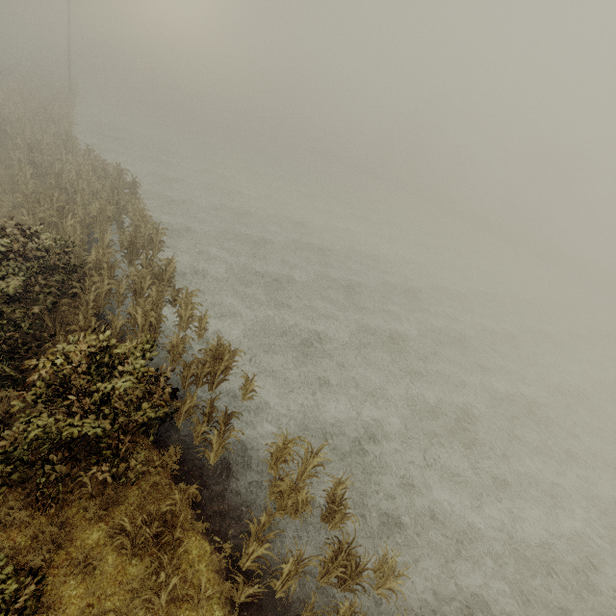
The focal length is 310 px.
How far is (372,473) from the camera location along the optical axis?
380 inches

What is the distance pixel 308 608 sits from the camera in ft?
19.8

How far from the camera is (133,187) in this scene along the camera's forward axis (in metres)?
18.8

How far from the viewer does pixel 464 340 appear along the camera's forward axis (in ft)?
61.5

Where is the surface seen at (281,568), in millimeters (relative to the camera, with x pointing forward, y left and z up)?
(6949, 597, -5874)

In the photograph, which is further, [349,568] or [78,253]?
[78,253]

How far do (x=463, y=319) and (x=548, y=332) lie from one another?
28.4 feet

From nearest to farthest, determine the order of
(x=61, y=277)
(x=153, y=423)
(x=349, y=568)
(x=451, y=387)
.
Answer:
(x=349, y=568)
(x=153, y=423)
(x=61, y=277)
(x=451, y=387)

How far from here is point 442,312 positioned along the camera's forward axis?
827 inches

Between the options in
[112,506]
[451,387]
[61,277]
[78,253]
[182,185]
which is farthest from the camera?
[182,185]

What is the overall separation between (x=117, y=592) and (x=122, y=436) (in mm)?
2760

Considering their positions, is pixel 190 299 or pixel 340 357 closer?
pixel 190 299

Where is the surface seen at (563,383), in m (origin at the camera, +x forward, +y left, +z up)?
(18.23, -15.13, -4.47)

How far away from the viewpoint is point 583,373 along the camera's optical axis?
20.1 meters

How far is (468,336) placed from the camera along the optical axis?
19.3 meters

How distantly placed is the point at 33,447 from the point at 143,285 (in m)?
6.35

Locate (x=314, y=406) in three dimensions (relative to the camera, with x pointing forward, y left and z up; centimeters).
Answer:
(1108, -23, -355)

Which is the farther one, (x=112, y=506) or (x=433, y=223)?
(x=433, y=223)

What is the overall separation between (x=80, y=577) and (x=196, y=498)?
7.70 ft

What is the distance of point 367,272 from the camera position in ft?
74.1
